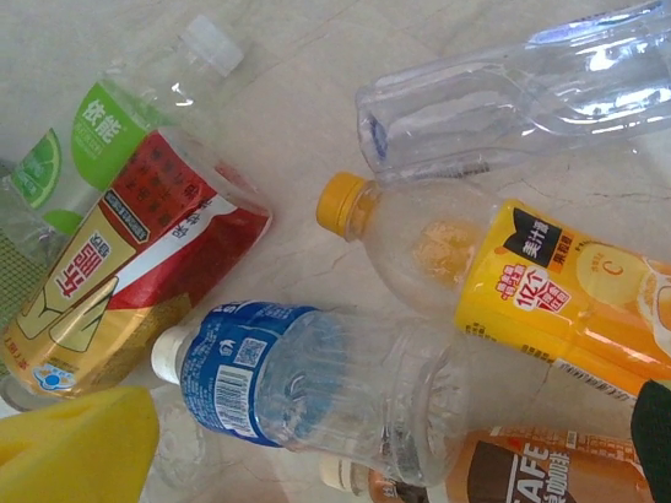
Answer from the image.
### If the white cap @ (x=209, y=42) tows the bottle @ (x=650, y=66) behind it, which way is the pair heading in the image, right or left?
left

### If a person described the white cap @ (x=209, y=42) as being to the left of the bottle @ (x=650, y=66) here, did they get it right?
yes

